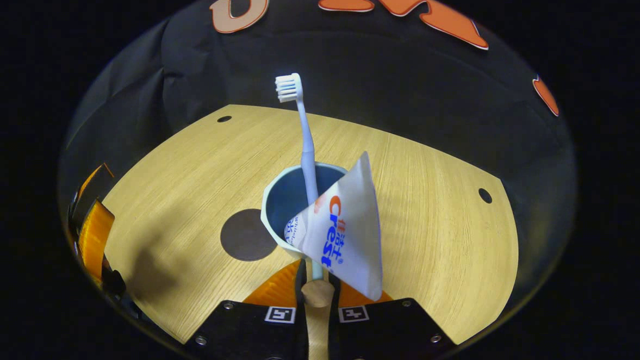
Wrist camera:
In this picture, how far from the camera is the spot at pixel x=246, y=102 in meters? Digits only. 0.599
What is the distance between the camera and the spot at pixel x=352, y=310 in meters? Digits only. 0.061
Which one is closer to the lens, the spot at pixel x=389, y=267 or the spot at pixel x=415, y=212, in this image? spot at pixel x=389, y=267
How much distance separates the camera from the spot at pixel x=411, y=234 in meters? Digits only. 0.229
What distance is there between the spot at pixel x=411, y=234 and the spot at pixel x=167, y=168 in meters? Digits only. 0.559
